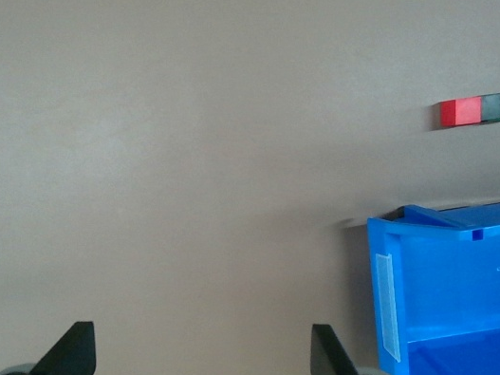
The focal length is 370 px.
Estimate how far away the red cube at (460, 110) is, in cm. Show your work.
Real size ≈ 3.6 cm
Opposite edges: (459, 98), (462, 125)
Size in pixels = sqrt((462 - 459)^2 + (125 - 98)^2) = 27 px
Depth = focal length * real size / size in pixels = 370 * 3.6 / 27 = 49.3 cm
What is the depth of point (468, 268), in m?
0.57
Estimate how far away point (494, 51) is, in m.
0.52
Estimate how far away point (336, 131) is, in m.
0.53
